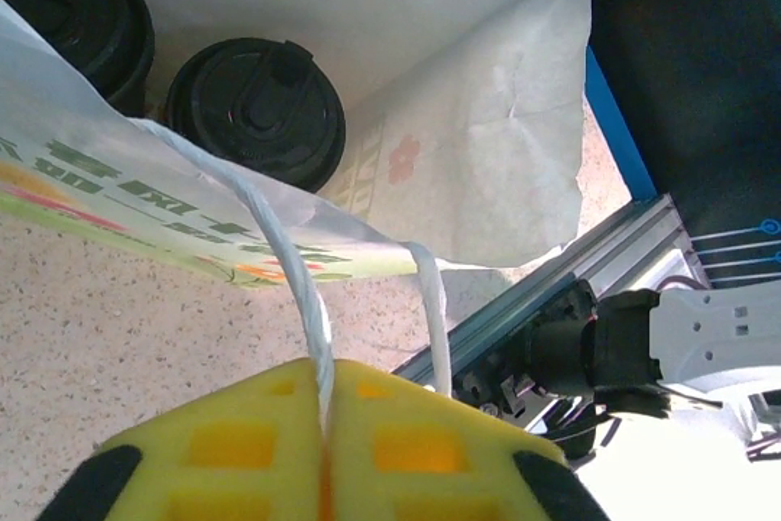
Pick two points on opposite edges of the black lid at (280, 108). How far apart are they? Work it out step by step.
Physical size ≈ 8.4 cm
Opposite edges: (180, 70), (345, 134)
Size in pixels = √((345 - 180)² + (134 - 70)²) = 177 px
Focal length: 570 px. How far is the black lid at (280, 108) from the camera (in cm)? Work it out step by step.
Depth = focal length · physical size / size in pixels = 570 · 8.4 / 177 = 27.1 cm
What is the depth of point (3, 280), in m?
0.319
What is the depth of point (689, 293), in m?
0.363
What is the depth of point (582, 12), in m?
0.201
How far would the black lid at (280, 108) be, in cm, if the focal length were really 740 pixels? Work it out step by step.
Depth = focal length · physical size / size in pixels = 740 · 8.4 / 177 = 35.1 cm
